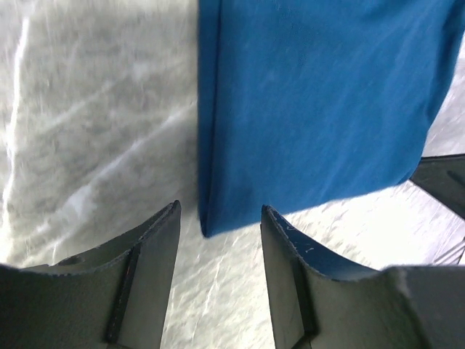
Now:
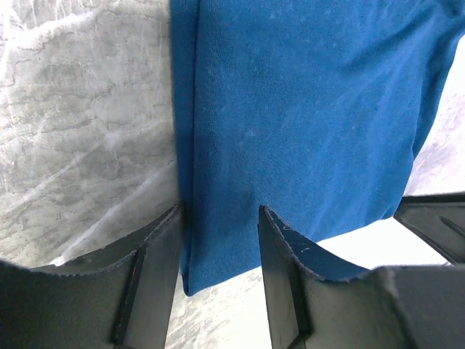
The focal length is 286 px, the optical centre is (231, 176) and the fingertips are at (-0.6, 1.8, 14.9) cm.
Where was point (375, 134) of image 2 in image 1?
[391, 94]
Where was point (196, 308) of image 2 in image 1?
[211, 258]
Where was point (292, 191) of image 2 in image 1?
[307, 143]
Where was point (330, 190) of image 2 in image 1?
[345, 148]
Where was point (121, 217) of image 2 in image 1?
[145, 153]
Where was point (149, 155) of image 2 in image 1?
[173, 92]
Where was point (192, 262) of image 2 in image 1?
[210, 204]
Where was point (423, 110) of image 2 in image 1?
[438, 76]
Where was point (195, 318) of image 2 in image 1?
[210, 269]
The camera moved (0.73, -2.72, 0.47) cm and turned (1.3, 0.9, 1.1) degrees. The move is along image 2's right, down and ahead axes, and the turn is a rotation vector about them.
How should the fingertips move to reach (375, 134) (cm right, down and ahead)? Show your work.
Same point in image 1: (391, 94)
Lens distortion: small
Corrected for the turn = (391, 94) rotated by (-1.3, -0.9, -1.1) degrees = (383, 99)
Disparity in y = 99 − 134 = -35 px
Pixels from centre = 99 − 176 = -77 px
Depth = (focal length × move down − pixels from centre × move ahead) / disparity = (286 × (-2.72) − (-77) × 0.47) / (-35) = (-777.92 − (-36.19)) / (-35) = -741.73 / (-35) = 21.2 cm
Right of the camera = (x − centre x) × depth / focal length = (375 − 231) × 21.2 / 286 = 10.7 cm
Down from the camera = (y − centre y) × depth / focal length = (134 − 176) × 21.2 / 286 = -3.1 cm
Offset = (right, down, depth) − fingertips = (10.7, -3.1, 21.2) − (-0.6, 1.8, 14.9) = (11.3, -4.9, 6.3) cm
Between the fingers? no
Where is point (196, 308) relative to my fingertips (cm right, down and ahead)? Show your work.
Same point in image 1: (211, 258)
Lens distortion: small
Corrected for the turn = (211, 258) rotated by (-1.3, -0.9, -1.1) degrees = (208, 266)
Disparity in y = 266 − 308 = -42 px
Pixels from centre = 266 − 176 = 90 px
Depth = (focal length × move down − pixels from centre × move ahead) / disparity = (286 × (-2.72) − 90 × 0.47) / (-42) = (-777.92 − 42.3) / (-42) = -820.22 / (-42) = 19.5 cm
Right of the camera = (x − centre x) × depth / focal length = (196 − 231) × 19.5 / 286 = -2.4 cm
Down from the camera = (y − centre y) × depth / focal length = (308 − 176) × 19.5 / 286 = 9.0 cm
Offset = (right, down, depth) − fingertips = (-2.4, 9.0, 19.5) − (-0.6, 1.8, 14.9) = (-1.8, 7.2, 4.6) cm
Between the fingers? no
